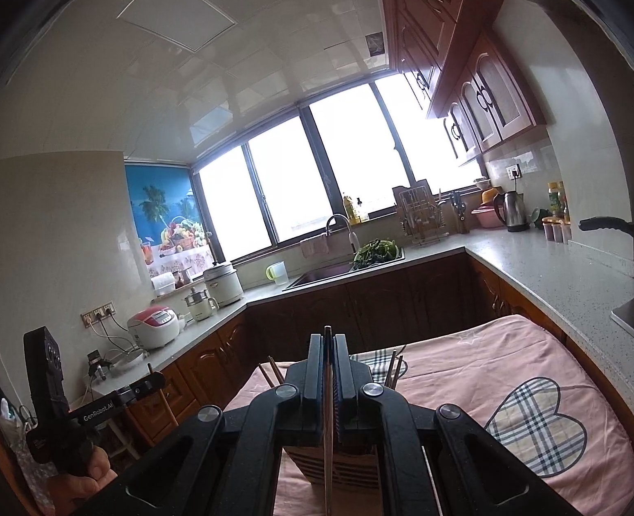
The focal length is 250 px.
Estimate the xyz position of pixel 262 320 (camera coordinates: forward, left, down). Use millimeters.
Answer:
(1652, 375, 419)

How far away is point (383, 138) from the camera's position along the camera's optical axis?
1908 mm

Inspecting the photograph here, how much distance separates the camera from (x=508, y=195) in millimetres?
1070

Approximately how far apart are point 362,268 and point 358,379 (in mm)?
1492

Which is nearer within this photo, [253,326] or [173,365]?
[173,365]

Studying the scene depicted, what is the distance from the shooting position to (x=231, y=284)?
1804mm

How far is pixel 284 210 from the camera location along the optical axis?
2.289 metres

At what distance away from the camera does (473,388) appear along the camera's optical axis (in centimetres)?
35.3

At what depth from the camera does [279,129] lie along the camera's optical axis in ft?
7.061

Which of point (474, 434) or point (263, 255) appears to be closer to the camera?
point (474, 434)

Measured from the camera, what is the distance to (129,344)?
3.904 ft

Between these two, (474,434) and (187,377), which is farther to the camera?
(187,377)

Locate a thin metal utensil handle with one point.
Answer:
(328, 474)

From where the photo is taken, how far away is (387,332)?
55.94 inches

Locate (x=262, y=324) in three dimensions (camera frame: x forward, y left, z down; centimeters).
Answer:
(166.0, 37.8, 45.3)

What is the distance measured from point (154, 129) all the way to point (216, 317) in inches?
59.45

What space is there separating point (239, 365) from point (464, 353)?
4.393 ft

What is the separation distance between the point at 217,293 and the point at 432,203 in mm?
1635
